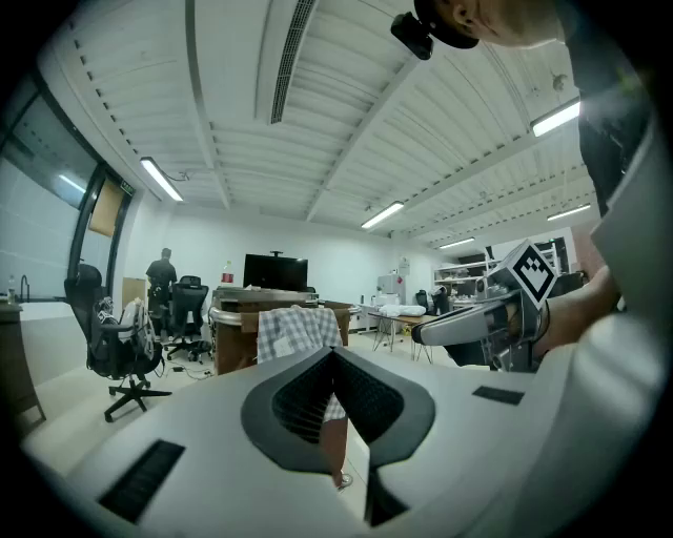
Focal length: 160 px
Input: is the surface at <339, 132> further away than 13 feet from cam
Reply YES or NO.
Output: NO
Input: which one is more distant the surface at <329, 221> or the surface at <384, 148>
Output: the surface at <329, 221>
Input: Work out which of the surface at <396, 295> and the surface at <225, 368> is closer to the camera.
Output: the surface at <225, 368>
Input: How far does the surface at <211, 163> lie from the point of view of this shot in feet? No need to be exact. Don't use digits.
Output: six feet
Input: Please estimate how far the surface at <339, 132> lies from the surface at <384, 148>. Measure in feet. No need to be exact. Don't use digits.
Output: two feet
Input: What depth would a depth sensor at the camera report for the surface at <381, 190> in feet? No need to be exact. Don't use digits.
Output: nine feet
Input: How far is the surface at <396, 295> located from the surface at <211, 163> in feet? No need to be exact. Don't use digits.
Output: thirteen feet
